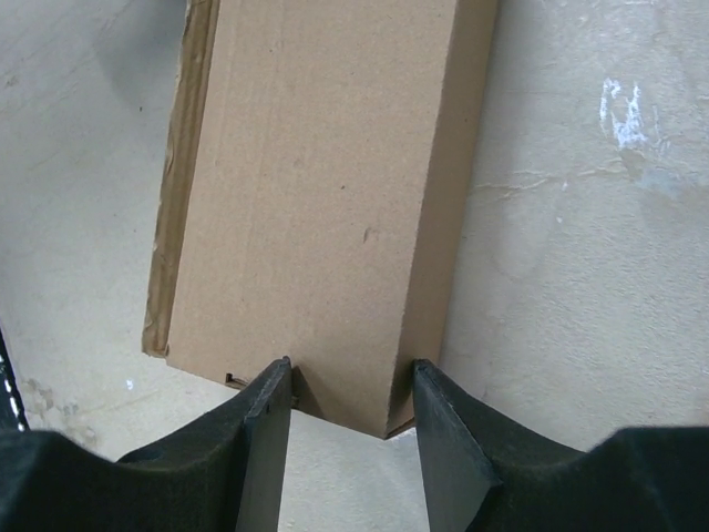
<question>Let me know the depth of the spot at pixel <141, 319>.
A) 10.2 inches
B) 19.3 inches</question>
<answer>A)</answer>
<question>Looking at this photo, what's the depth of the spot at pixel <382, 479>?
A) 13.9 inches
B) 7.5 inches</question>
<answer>B)</answer>
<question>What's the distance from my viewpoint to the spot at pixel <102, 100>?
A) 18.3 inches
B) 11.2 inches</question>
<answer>B)</answer>
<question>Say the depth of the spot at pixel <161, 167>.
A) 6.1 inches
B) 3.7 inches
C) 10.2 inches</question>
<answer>C)</answer>
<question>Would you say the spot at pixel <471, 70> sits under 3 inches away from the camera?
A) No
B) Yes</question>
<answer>A)</answer>
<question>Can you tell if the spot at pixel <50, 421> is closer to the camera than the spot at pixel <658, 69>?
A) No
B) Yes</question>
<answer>A)</answer>
